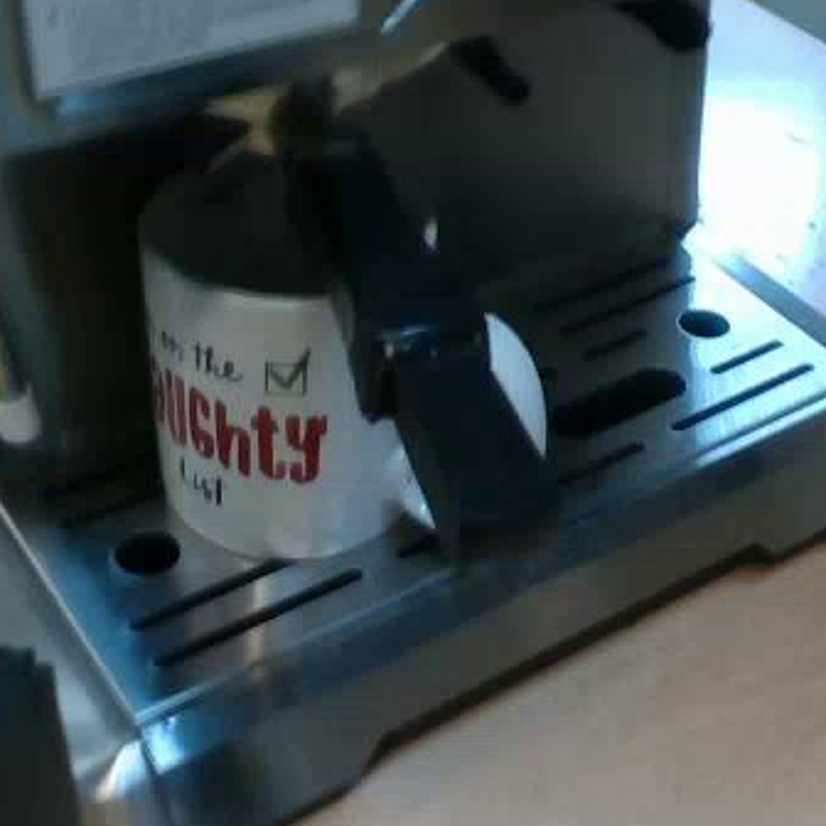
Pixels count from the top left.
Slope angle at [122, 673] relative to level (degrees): 5
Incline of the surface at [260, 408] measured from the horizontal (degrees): 88
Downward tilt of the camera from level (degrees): 40
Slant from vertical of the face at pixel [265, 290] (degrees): 85
